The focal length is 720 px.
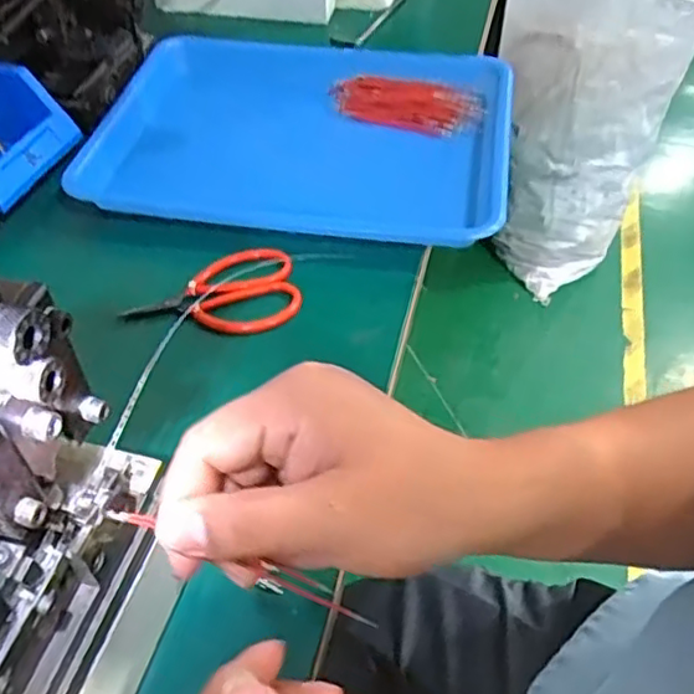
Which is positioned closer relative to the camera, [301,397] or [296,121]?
[301,397]

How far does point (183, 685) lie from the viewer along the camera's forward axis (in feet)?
1.14

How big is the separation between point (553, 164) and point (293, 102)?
0.77 m

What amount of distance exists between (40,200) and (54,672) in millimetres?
404

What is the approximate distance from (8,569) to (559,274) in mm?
1389

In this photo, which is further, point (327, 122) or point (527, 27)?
point (527, 27)

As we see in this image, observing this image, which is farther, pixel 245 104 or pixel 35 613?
pixel 245 104

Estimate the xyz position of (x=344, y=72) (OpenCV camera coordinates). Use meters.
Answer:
(-0.002, -0.249, 0.655)

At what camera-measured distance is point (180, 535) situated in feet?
0.80

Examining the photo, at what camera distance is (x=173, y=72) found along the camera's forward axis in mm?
640

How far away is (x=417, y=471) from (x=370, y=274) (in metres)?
0.27

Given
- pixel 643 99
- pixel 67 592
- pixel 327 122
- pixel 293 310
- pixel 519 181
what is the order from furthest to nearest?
pixel 519 181 → pixel 643 99 → pixel 327 122 → pixel 293 310 → pixel 67 592

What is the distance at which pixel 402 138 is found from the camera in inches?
23.71

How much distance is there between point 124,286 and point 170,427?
0.12 m

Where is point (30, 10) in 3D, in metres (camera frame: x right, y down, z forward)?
(-0.245, -0.260, 0.559)

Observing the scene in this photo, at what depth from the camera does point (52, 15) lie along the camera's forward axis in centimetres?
56.8

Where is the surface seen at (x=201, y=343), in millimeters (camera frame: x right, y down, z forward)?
(-93, -2, 463)

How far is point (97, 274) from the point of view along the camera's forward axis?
0.51 meters

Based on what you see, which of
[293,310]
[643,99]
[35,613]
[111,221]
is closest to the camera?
[35,613]

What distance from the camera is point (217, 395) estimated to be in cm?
44.9

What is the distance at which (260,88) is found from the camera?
0.65m

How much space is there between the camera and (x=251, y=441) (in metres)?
0.25

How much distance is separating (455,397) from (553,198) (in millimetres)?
431
